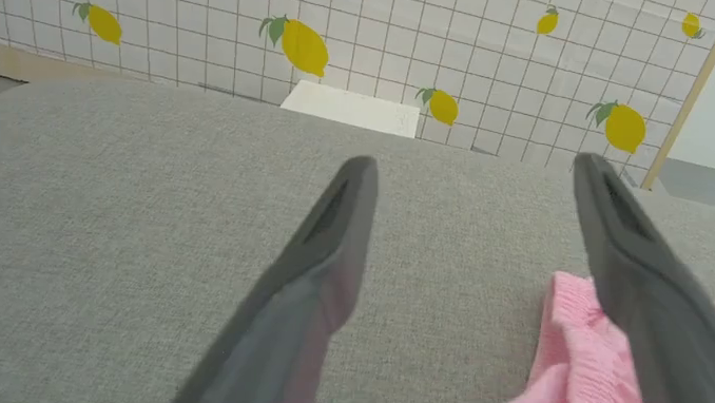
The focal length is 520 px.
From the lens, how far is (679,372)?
2.45 inches

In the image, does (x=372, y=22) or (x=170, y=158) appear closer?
(x=170, y=158)

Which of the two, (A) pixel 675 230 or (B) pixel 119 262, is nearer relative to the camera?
(B) pixel 119 262

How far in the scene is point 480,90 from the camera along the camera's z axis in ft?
2.89

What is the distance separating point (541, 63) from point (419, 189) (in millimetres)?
592

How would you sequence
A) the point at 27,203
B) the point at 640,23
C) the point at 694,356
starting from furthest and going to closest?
the point at 640,23 > the point at 27,203 > the point at 694,356

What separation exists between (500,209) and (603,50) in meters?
0.60

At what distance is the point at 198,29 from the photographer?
91.3 cm

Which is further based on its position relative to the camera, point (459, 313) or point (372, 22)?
point (372, 22)

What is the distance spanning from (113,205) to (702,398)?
0.30m

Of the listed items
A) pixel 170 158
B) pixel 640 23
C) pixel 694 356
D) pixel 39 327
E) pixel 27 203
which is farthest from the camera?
pixel 640 23

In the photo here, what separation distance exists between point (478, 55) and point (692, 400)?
2.776 feet

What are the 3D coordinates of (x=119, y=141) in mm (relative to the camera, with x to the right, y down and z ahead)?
(-151, -40, 360)

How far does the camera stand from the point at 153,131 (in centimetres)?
37.4

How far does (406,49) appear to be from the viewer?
860 millimetres

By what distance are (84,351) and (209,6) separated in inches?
30.19

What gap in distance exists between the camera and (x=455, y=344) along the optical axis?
0.829 feet

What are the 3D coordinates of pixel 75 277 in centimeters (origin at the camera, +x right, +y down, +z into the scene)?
(-12.7, 3.3, 26.6)

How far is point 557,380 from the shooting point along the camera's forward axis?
20.4 centimetres

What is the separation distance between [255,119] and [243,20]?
21.79 inches

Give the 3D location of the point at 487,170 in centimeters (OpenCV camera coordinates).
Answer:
(10.2, -2.4, 39.6)

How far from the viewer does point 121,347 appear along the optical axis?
0.24 m

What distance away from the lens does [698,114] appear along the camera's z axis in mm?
993
